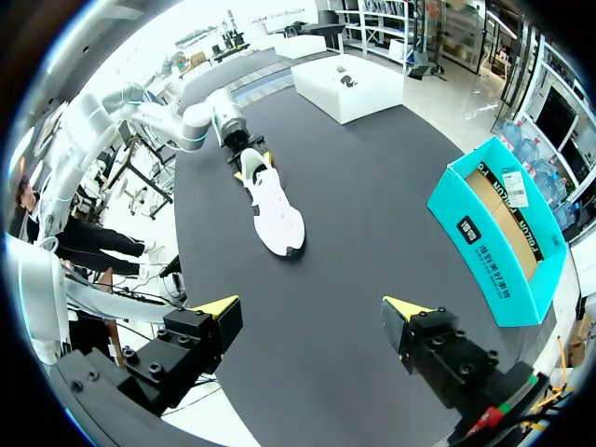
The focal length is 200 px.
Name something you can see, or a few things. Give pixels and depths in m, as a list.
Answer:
- sneaker [273,206]: 0.453 m

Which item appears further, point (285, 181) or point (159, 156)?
point (159, 156)

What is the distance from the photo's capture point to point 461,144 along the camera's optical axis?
1.420 metres

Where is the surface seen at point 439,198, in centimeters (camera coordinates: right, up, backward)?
(29.2, 7.0, -37.8)

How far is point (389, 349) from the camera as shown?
32.8 cm

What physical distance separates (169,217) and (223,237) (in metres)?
1.722

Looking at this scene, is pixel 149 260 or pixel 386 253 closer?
pixel 386 253

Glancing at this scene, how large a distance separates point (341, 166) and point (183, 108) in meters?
1.450

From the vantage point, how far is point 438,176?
1.527 feet

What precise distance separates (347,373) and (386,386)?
3.72 inches

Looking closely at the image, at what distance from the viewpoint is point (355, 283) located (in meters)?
0.399

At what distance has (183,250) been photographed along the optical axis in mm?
511

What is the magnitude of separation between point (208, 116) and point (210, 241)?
0.401 metres

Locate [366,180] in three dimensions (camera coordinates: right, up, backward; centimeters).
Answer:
(14.6, 13.1, -49.8)

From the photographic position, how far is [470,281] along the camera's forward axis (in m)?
0.342

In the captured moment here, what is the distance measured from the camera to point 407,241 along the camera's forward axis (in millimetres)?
414

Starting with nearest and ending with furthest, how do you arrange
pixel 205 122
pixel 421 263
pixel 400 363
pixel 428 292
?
1. pixel 400 363
2. pixel 428 292
3. pixel 421 263
4. pixel 205 122

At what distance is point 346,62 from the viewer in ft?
2.178
